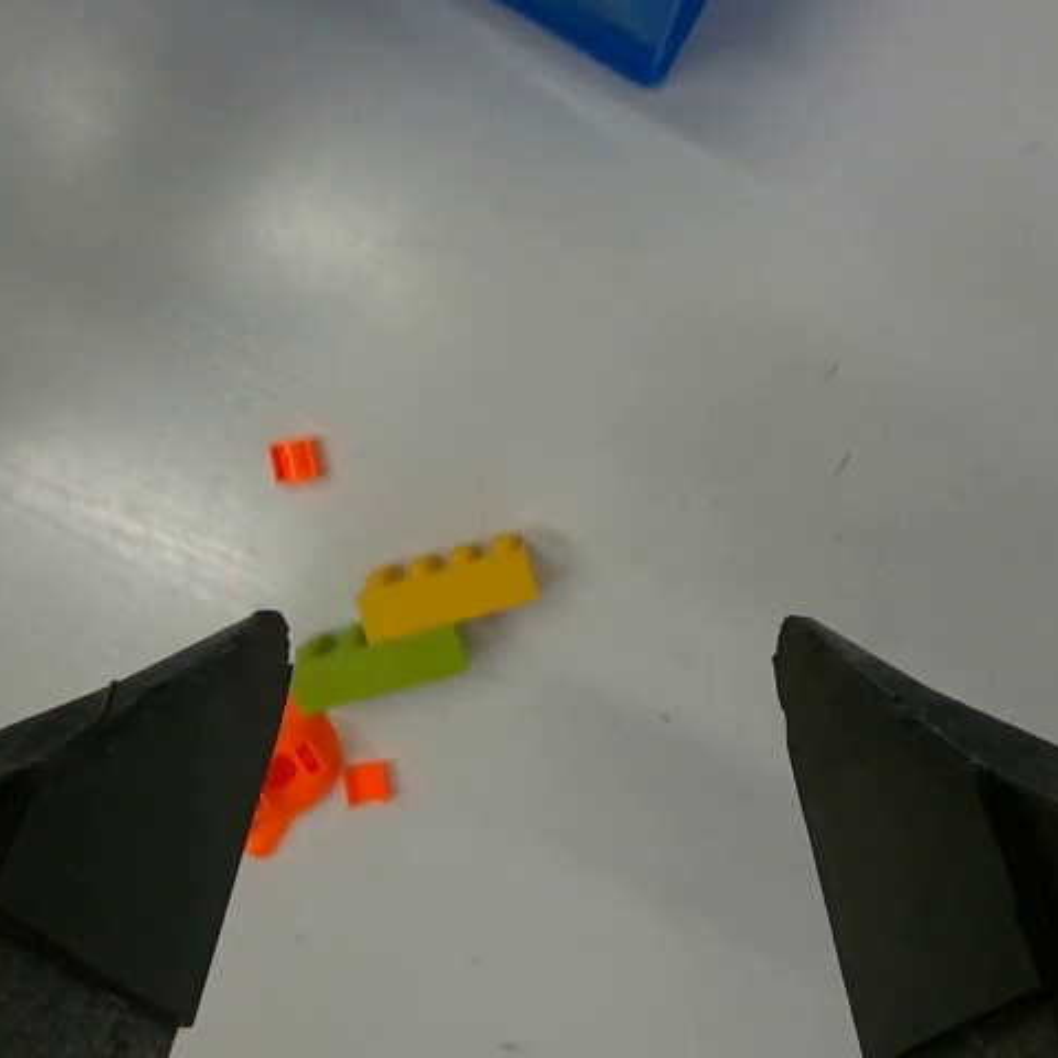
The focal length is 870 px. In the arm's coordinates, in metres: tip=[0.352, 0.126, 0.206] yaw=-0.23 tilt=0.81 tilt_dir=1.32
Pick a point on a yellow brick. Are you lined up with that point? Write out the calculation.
Yellow brick: at (433, 594)
Going straight down, the gripper lands at: (542, 538)
Gap right in the image ≈ -0.039 m
Gap up in the image ≈ -0.017 m
Image right, in the arm's axes = (cos(yaw), sin(yaw)) = (cos(-0.23), sin(-0.23)) = (0.974, -0.228)
Image up, in the arm's axes = (-sin(yaw), cos(yaw)) = (0.228, 0.974)
Move = gap right × image right + gap up × image up = -0.039 × (0.974, -0.228) + (-0.017) × (0.228, 0.974) = (-0.042, -0.008) m
Goal = tip + move = (0.352, 0.126) + (-0.042, -0.008) = (0.310, 0.118) m
Distance to move = √((-0.042)² + (-0.008)²) = 0.043 m
Lined up (within 0.02 m)? 0.043 ≥ 0.02, so no
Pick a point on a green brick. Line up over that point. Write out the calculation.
Green brick: at (338, 671)
Going straight down, the gripper lands at: (542, 538)
Gap right in the image ≈ -0.073 m
Gap up in the image ≈ -0.046 m
Image right, in the arm's axes = (cos(yaw), sin(yaw)) = (cos(-0.23), sin(-0.23)) = (0.974, -0.228)
Image up, in the arm's axes = (-sin(yaw), cos(yaw)) = (0.228, 0.974)
Move = gap right × image right + gap up × image up = -0.073 × (0.974, -0.228) + (-0.046) × (0.228, 0.974) = (-0.082, -0.028) m
Goal = tip + move = (0.352, 0.126) + (-0.082, -0.028) = (0.270, 0.098) m
Distance to move = √((-0.082)² + (-0.028)²) = 0.087 m
Already lined up (within 0.02 m)? 0.087 ≥ 0.02, so no
